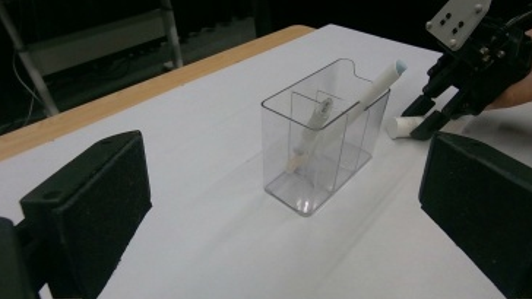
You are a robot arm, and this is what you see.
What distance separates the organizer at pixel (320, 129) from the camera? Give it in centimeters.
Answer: 23.6
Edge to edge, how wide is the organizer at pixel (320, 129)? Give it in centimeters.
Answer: 15.1
